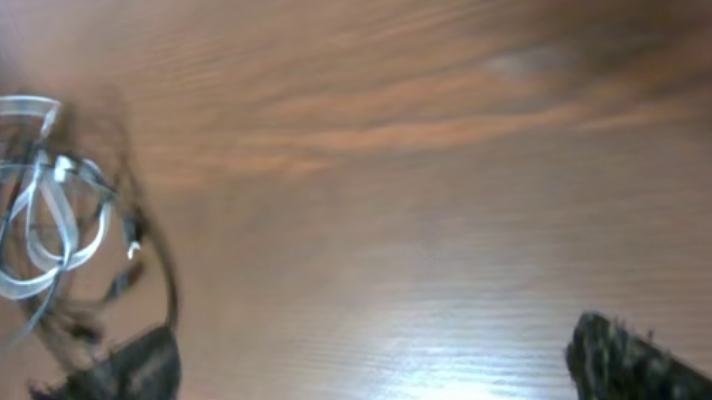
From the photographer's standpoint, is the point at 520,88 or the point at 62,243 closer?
the point at 520,88

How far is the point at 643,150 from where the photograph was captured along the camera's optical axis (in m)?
0.228

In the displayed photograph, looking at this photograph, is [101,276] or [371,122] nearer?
[371,122]

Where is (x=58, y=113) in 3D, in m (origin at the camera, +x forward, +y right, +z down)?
(0.434, -0.281, -0.082)

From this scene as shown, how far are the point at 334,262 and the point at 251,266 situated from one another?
68 mm

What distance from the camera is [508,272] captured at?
0.254 m

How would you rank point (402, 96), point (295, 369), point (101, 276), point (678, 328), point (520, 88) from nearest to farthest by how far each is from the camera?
point (678, 328) < point (520, 88) < point (402, 96) < point (295, 369) < point (101, 276)

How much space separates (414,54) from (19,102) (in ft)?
1.364

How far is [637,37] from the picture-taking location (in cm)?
23.1

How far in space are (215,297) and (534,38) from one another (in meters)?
0.275

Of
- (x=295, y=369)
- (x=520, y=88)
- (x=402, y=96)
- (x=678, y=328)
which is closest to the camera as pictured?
(x=678, y=328)

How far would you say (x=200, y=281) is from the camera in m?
0.350

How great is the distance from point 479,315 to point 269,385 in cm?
15.6

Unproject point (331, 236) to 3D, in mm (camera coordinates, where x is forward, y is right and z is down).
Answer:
(303, -16, 24)

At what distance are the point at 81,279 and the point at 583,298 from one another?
40.3 cm

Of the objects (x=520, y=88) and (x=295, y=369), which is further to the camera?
(x=295, y=369)

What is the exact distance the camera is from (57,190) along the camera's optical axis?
1.408 ft

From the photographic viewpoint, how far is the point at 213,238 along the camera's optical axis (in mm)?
346

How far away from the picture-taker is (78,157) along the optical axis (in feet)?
1.371

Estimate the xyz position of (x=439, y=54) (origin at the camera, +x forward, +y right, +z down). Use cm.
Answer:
(27.6, 5.0, -8.8)

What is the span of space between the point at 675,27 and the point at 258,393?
1.092 feet

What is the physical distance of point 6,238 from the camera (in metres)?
0.461

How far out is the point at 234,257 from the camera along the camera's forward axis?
0.336 metres
